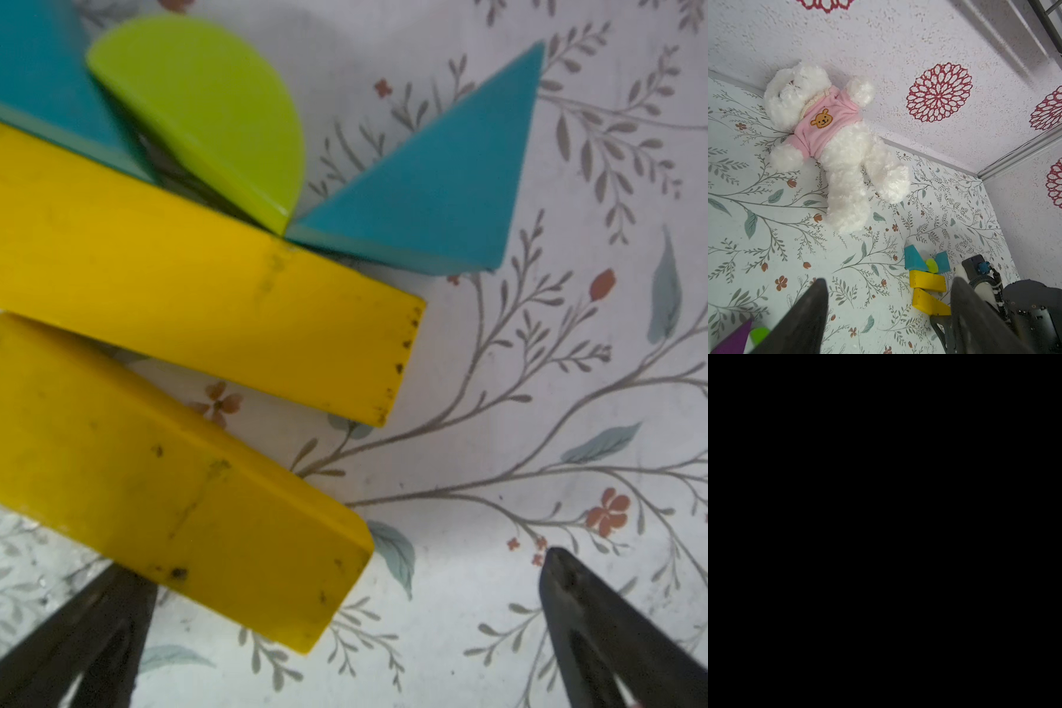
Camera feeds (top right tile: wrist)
Input: Vertical misalignment, gripper frame, to the purple triangle at (734, 340): how much and which way? Measure in m. A rough figure will do.
Output: down: 0.16 metres
Input: Left of the end effector or right of it, where's the purple triangle at (734, 340)?
Output: left
Input: If the hand keeps moving straight where it points, how far until the fingertips are level with the purple triangle at (734, 340)? Measure in m. A rough figure will do.
Output: 0.05 metres
